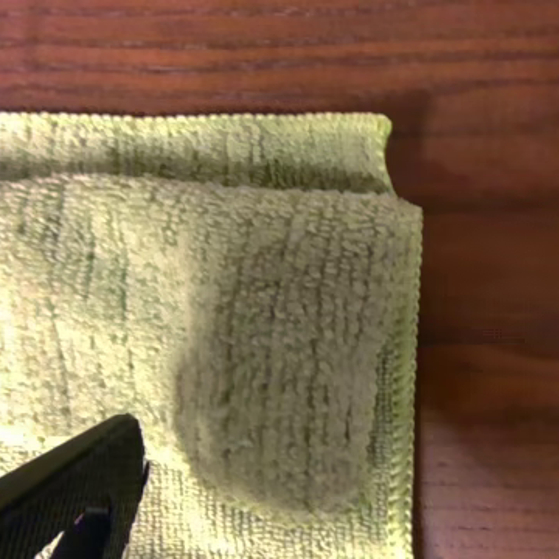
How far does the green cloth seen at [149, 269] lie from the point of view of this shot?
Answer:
Around 107 millimetres.
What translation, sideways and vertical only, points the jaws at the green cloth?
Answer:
Left 43 millimetres and up 28 millimetres.
